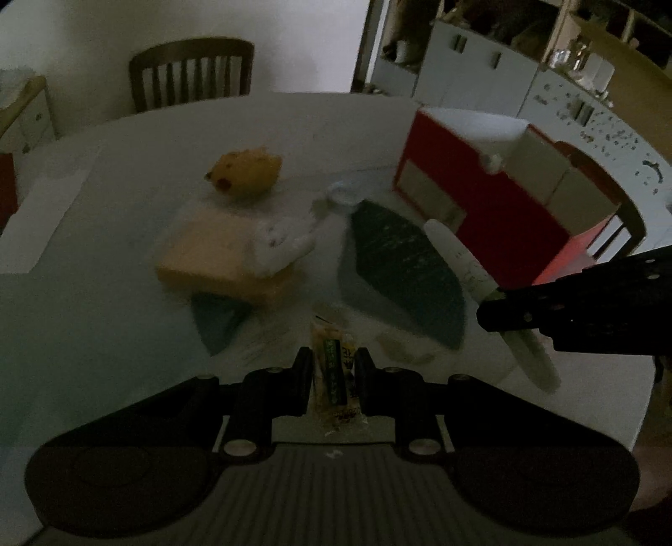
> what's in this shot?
A dim view from a gripper over a white table with a small wrapped packet between its jaws, an open box, a yellow toy, a tan block and another black gripper holding a pale stick-like object.
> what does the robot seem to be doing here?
Picking up items from a table, maybe to box them
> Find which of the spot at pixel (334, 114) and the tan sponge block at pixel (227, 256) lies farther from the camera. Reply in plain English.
Of the spot at pixel (334, 114) and the tan sponge block at pixel (227, 256), the more remote from the camera is the spot at pixel (334, 114).
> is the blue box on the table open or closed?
The box is red on the outside, not blue, and it's open.
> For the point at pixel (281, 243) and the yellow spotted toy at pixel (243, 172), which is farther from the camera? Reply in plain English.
Looking at the point at pixel (281, 243) and the yellow spotted toy at pixel (243, 172), the one further back is the yellow spotted toy.
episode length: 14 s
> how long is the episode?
14 s
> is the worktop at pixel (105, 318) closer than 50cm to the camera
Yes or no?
yes
